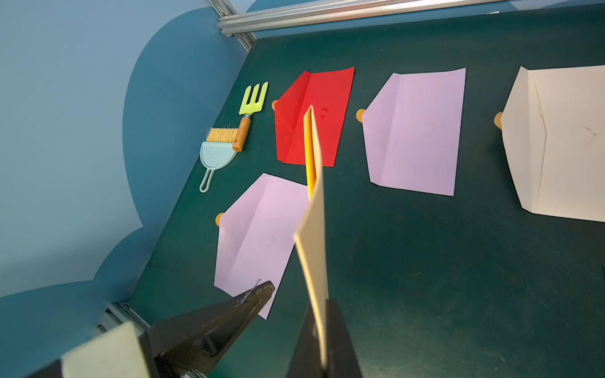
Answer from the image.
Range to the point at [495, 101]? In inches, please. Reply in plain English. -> The point at [495, 101] sits 15.3 inches from the camera.
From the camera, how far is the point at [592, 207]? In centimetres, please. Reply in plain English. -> From the viewpoint of this photo, the point at [592, 207] is 29.9 centimetres away.
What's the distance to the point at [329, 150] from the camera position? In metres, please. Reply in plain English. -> The point at [329, 150] appears at a camera distance of 0.497 metres.
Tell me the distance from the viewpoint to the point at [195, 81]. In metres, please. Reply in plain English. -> Relative to the camera, the point at [195, 81] sits at a depth of 0.653 metres.
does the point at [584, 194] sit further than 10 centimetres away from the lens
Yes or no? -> Yes
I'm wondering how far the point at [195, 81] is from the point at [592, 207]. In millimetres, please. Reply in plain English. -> From the point at [592, 207] to the point at [195, 81] it is 774 millimetres.
